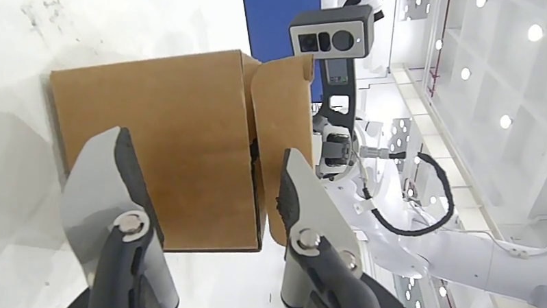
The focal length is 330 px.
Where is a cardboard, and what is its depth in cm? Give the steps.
Location: (195, 116)
Opposite edges: (182, 56), (182, 250)
Apparent size = 250 - 56 = 194 px
Actual size ≈ 8.3 cm
Depth = focal length · actual size / apparent size = 330 · 8.3 / 194 = 14.1 cm
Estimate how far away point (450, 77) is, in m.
6.957
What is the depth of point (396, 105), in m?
7.105
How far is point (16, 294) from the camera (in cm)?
11.8
